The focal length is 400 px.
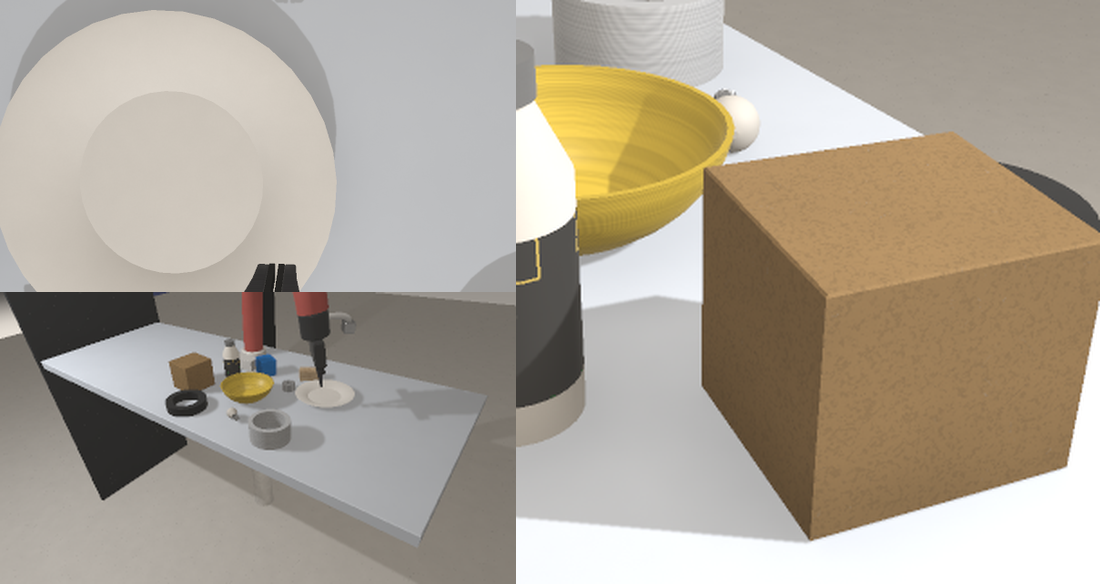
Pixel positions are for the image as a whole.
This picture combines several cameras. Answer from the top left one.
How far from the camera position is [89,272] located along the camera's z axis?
0.20 metres

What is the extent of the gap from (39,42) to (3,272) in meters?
0.12

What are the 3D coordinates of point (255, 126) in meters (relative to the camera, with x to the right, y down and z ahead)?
(0.000, -0.009, 0.191)

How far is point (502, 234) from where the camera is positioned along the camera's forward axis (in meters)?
0.19

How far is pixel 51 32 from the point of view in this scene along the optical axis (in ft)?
0.68

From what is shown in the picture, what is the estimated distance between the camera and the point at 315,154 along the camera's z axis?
7.18 inches

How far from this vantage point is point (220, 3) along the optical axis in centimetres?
19.7

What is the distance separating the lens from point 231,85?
0.619 feet

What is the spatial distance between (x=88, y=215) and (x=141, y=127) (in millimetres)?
51

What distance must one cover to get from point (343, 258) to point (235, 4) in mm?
135

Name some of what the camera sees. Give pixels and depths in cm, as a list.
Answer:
- plate (160, 176): 20.1 cm

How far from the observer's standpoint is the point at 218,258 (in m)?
0.20

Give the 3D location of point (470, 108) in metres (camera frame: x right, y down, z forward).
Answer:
(0.103, -0.018, 0.185)

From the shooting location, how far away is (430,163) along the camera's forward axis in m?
0.19
